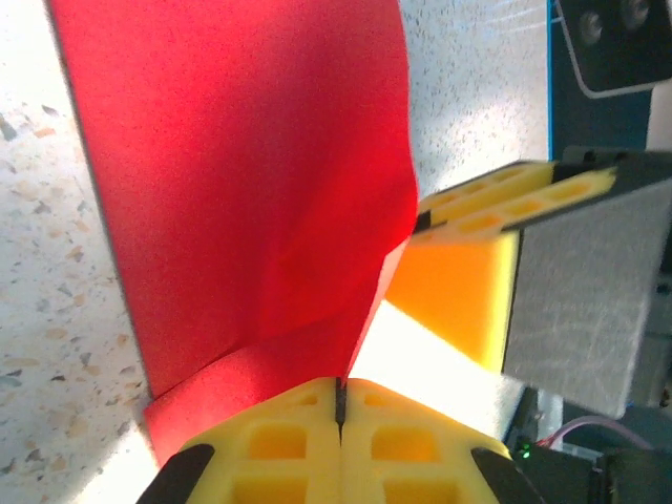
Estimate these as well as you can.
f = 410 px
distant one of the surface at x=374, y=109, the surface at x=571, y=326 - the surface at x=374, y=109
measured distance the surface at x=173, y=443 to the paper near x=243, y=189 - 6.5 centimeters
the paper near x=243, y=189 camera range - 10.8 centimeters
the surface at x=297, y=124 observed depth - 11.9 centimeters
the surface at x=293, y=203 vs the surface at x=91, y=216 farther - the surface at x=293, y=203
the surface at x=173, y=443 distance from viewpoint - 9.6 centimeters
